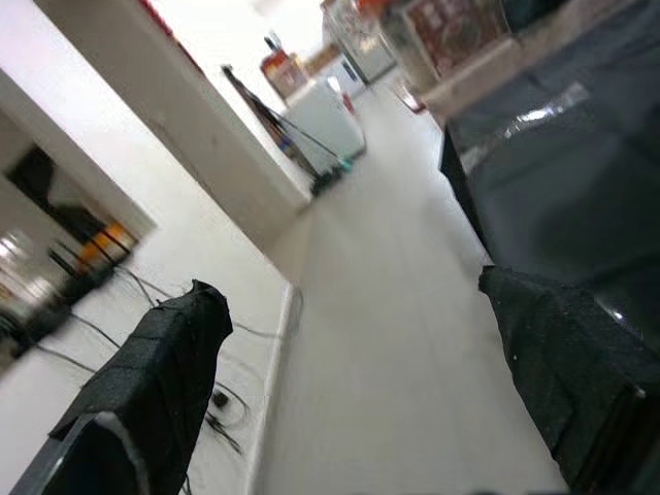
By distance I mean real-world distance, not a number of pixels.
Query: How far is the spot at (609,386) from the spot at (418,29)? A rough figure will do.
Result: 44 in
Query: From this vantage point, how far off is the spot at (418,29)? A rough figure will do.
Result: 40 in
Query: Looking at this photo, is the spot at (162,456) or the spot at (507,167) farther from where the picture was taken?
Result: the spot at (507,167)
